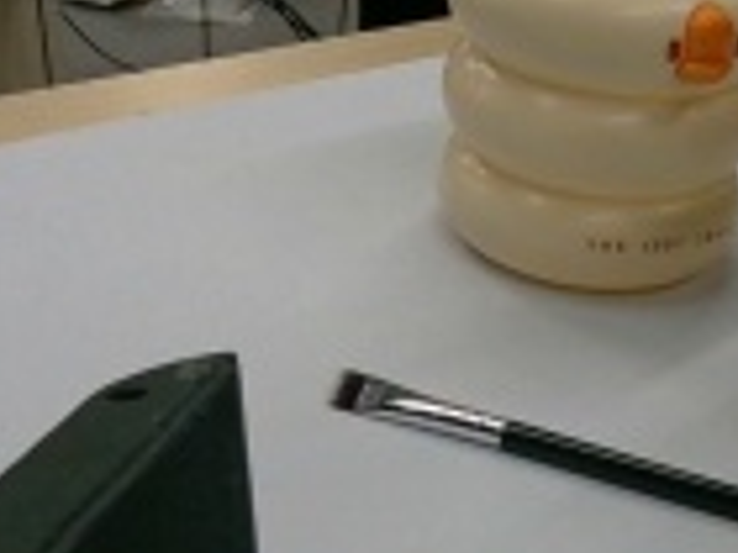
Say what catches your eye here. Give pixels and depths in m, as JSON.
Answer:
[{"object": "cup", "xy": [619, 102], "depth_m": 0.327}, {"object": "brush", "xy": [624, 471], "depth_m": 0.279}]

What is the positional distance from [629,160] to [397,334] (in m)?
0.085

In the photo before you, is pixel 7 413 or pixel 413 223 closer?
pixel 7 413

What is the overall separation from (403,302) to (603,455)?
0.095 meters

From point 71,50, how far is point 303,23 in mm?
357

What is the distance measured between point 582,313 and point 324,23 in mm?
1729

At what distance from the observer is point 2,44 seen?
1851 mm

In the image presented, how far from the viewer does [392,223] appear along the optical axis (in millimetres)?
404

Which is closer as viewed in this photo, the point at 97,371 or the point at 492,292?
the point at 97,371

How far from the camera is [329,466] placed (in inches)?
11.32

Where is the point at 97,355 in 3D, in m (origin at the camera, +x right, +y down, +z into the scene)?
(-0.071, 0.022, 0.329)

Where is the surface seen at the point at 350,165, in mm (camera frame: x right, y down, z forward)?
(-5, -41, 445)

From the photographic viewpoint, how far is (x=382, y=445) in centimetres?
29.5

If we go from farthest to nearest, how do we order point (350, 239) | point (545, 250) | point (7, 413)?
point (350, 239) > point (545, 250) > point (7, 413)

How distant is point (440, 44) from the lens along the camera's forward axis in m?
0.650

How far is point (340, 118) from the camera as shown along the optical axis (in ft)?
1.597

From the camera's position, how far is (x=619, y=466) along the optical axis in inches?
11.05

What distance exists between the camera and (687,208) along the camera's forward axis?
34.5 cm
